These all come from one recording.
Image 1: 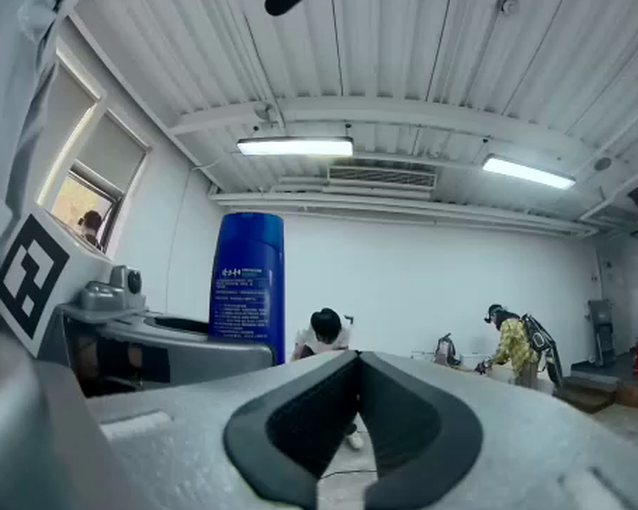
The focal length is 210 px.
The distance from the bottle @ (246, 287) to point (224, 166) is 10.9 ft.
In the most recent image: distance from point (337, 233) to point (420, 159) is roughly 5.0 ft
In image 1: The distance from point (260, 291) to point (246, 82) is 7.2 ft.
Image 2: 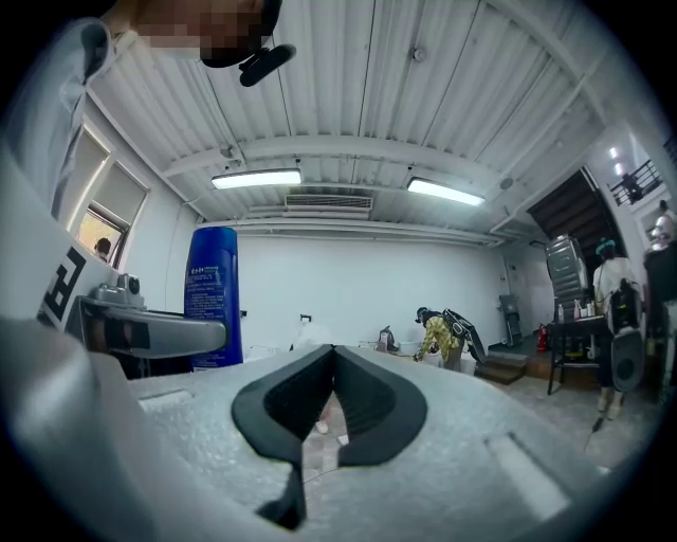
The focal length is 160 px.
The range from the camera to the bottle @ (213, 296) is 0.4 ft.
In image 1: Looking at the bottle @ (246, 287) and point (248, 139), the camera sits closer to the bottle @ (246, 287).
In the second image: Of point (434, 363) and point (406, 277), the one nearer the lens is point (434, 363).
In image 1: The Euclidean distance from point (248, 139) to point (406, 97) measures 5.0 ft.
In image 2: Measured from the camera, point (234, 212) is 8.8 ft away.
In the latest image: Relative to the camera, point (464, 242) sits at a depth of 9.0 ft.
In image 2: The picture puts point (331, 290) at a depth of 8.6 ft.
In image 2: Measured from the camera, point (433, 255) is 9.3 ft away.
